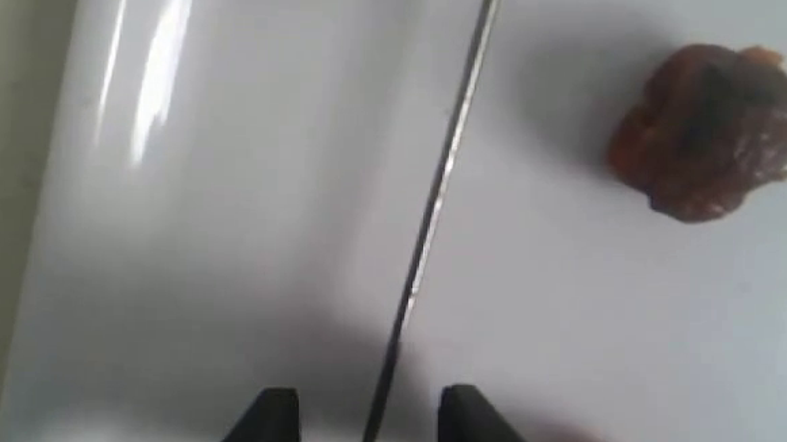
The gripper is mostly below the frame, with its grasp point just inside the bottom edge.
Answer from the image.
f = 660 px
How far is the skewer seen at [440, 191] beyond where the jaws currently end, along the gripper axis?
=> 0.015 metres.
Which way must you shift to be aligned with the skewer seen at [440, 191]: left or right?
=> Right.
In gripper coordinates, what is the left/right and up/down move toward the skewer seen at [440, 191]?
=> Right: 0.012 metres, up: 0.042 metres.
